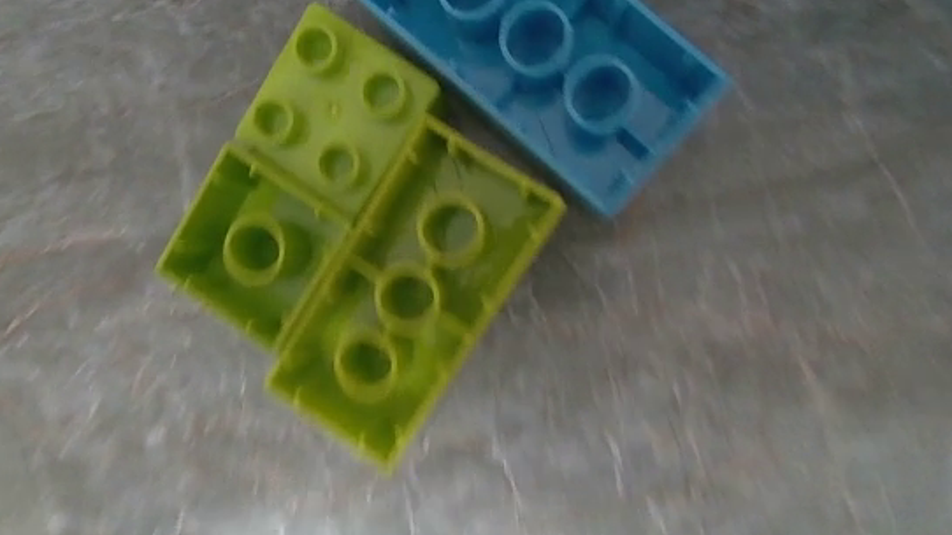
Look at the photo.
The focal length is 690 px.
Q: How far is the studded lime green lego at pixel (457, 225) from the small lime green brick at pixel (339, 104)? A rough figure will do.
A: approx 33 mm
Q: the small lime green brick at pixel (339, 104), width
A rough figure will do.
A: The small lime green brick at pixel (339, 104): about 31 mm.
